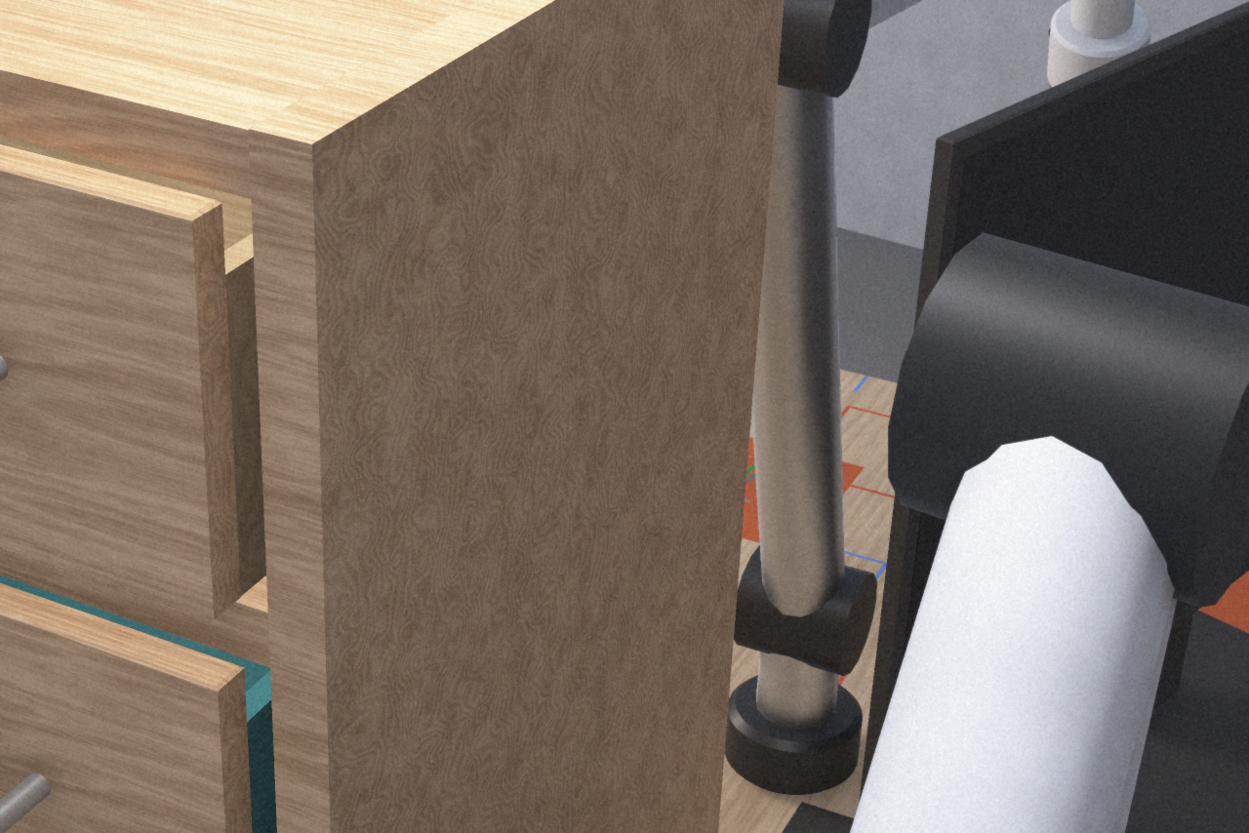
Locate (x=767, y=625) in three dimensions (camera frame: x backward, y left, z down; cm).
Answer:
(-116.5, -7.3, 10.7)

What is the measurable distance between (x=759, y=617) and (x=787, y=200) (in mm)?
279

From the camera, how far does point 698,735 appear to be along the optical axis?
0.887 m

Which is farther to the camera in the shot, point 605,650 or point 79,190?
point 605,650

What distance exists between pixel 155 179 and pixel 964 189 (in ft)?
1.008

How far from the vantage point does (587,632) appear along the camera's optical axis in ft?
2.468

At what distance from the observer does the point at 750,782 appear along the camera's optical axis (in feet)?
3.971

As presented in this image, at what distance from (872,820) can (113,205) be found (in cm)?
23.2

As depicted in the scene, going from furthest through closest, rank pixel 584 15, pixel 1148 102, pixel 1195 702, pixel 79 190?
pixel 1195 702 → pixel 1148 102 → pixel 584 15 → pixel 79 190

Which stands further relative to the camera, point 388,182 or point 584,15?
point 584,15

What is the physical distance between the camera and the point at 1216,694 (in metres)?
1.281

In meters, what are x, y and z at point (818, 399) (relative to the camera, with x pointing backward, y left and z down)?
(-1.052, -0.089, -0.008)

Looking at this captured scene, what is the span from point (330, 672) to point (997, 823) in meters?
0.219

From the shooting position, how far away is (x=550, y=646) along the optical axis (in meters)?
0.726

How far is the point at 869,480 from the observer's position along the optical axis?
4.894ft

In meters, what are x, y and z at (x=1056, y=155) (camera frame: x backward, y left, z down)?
(-0.930, -0.176, -0.106)

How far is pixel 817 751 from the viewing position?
3.889ft

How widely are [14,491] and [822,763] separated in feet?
2.194

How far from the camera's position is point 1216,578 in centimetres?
48.1

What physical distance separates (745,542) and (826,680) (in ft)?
0.792

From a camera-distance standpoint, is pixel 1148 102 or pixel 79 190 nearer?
pixel 79 190

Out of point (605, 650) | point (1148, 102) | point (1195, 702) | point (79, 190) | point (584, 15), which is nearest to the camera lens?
point (79, 190)

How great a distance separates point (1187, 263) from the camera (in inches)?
41.82
